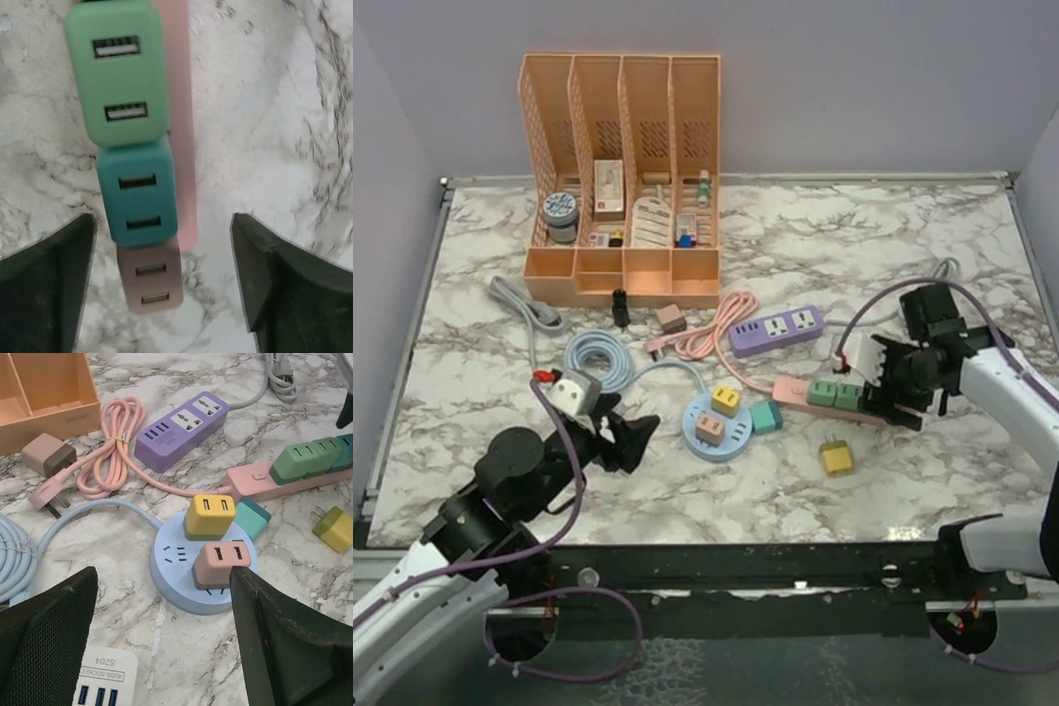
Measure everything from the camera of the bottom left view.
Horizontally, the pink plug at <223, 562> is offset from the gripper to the right.
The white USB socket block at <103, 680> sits 5.5 inches from the gripper's fingertips.
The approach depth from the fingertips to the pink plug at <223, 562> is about 2.7 inches.
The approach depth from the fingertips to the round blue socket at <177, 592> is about 2.6 inches.
